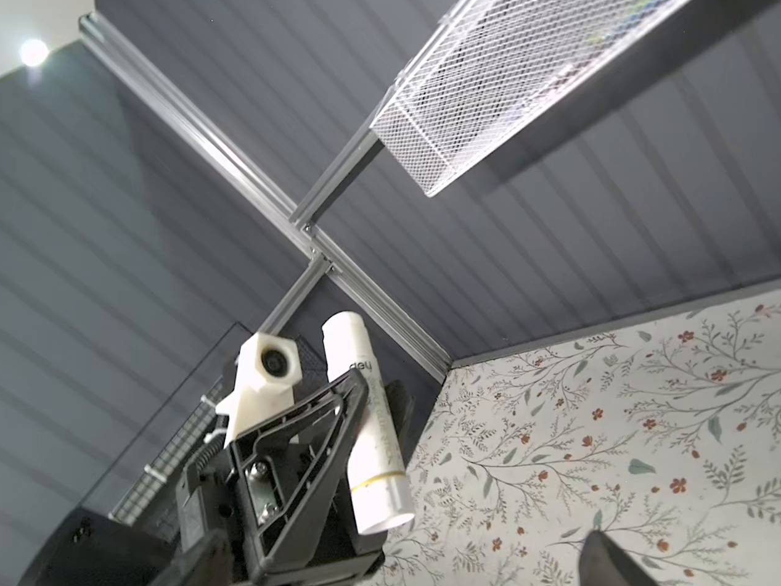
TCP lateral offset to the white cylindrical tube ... left 0.9 centimetres
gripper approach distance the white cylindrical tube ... 6.2 centimetres
